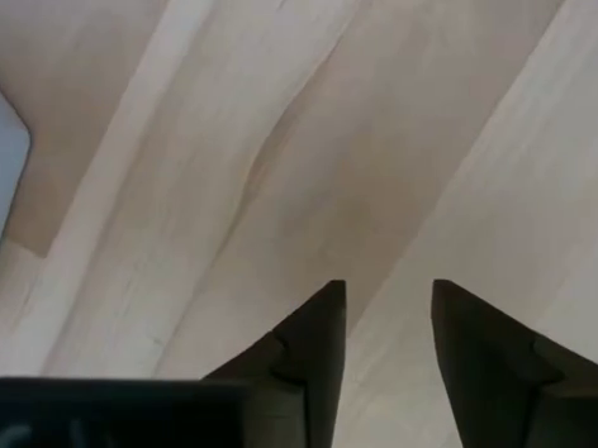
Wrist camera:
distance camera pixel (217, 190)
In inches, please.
5.1 in.
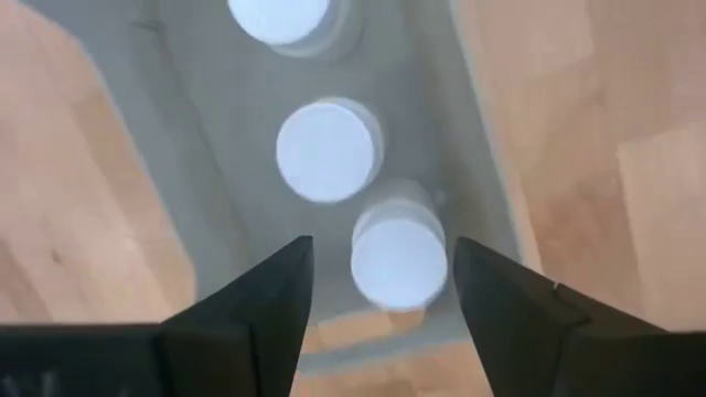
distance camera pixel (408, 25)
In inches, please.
7.0 in.
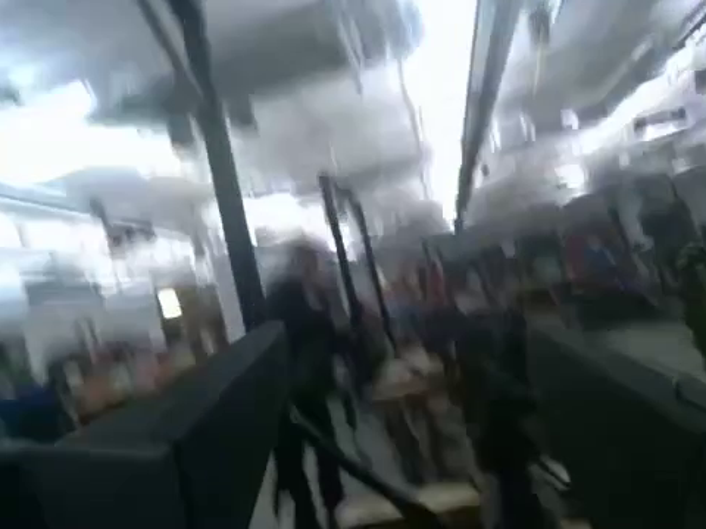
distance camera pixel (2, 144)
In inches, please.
112.5 in.
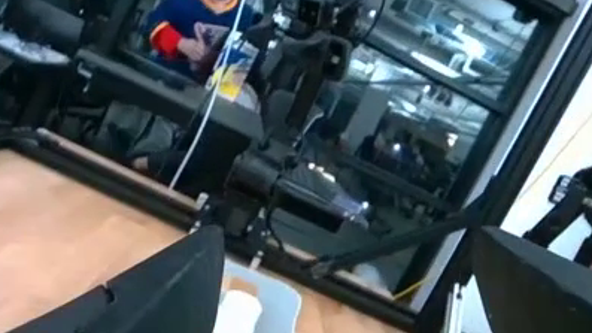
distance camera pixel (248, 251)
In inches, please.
30.8 in.
